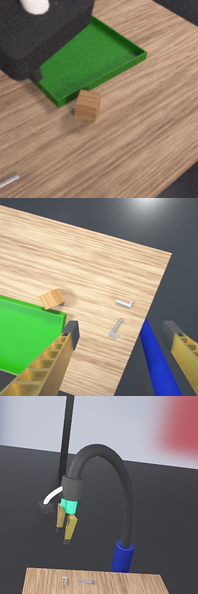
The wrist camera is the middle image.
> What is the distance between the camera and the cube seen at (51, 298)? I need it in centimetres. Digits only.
31.5
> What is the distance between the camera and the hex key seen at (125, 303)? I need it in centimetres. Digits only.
31.6
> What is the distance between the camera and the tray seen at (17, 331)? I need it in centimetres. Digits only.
41.5
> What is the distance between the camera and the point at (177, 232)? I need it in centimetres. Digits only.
79.7
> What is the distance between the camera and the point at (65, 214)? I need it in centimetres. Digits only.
91.3
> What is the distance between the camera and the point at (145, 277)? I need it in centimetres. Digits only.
29.4
